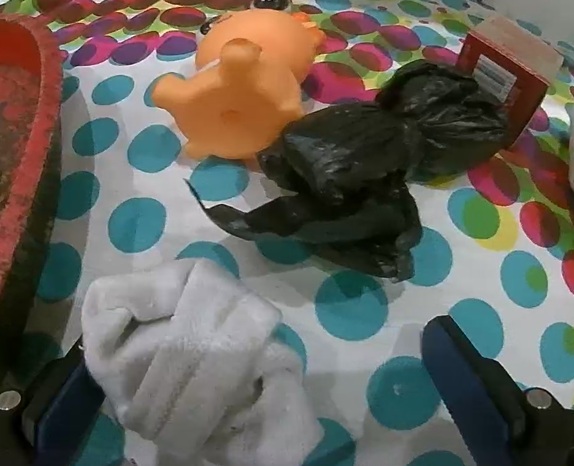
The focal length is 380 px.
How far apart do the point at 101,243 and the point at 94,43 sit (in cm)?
14.9

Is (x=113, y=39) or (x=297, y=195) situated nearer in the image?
(x=297, y=195)

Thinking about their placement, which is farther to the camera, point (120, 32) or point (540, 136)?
point (120, 32)

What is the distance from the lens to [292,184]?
0.115 meters

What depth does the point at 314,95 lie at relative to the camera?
0.170 meters

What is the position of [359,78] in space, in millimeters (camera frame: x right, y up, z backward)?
(38, 78, -178)

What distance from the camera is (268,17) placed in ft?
0.422

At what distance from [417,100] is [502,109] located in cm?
3.4

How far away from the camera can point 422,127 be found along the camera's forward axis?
127 mm

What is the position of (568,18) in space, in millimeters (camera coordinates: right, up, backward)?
(244, 178, -216)

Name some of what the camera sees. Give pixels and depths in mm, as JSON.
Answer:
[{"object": "knotted black bag", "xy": [375, 166], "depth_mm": 111}, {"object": "red round tray", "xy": [43, 105], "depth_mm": 114}, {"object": "orange rubber toy", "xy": [240, 86], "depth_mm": 111}, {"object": "red box", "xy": [509, 68], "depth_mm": 130}]

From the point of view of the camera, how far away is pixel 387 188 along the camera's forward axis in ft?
0.379

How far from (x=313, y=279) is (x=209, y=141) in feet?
0.202

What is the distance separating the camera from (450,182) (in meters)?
0.149

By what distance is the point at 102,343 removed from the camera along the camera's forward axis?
3.14 inches

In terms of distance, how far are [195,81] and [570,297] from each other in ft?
0.546

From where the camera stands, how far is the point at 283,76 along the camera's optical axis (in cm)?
11.8

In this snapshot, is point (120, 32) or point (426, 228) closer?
point (426, 228)
